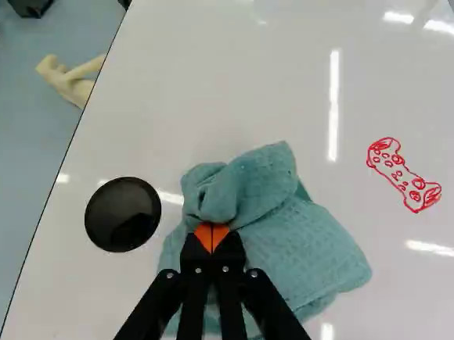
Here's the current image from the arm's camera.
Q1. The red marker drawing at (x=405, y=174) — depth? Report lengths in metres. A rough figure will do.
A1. Around 0.23 metres

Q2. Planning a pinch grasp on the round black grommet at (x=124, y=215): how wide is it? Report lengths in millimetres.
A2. Around 90 millimetres

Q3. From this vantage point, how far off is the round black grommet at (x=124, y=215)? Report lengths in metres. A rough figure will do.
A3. Around 0.22 metres

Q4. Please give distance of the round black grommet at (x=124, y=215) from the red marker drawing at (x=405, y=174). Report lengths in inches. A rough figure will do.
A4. Around 14 inches

